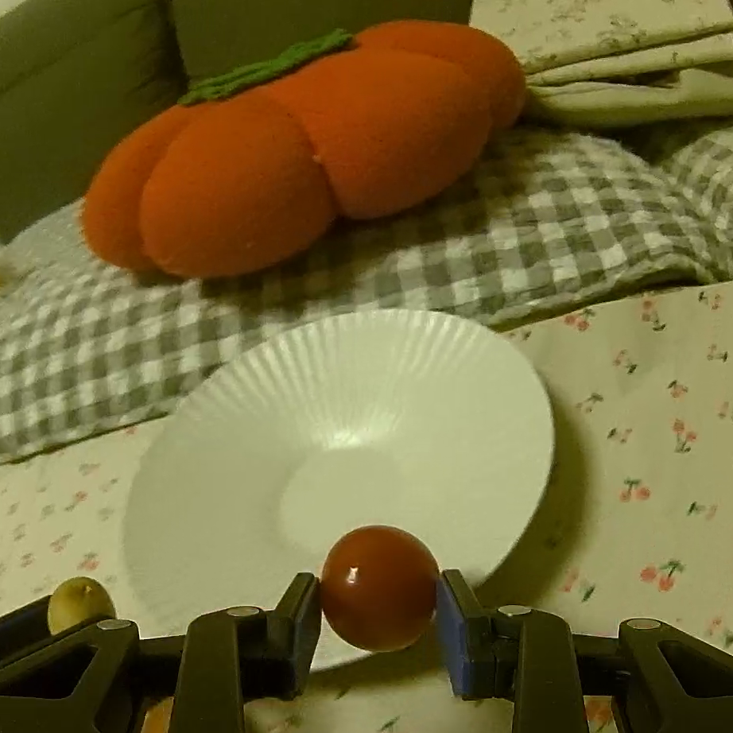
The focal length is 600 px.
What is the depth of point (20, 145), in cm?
74.2
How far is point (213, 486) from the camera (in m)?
0.302
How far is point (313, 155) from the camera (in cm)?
31.5
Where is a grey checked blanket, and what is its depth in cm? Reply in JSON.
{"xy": [558, 222], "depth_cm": 34.1}
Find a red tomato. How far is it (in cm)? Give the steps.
Location: (377, 576)
Edges: (370, 650), (385, 525)
Apparent size = √((385 − 370)² + (650 − 525)²) = 126 px
True size ≈ 3.1 cm
Distance = focal length × true size / apparent size = 600 × 3.1 / 126 = 14.8 cm
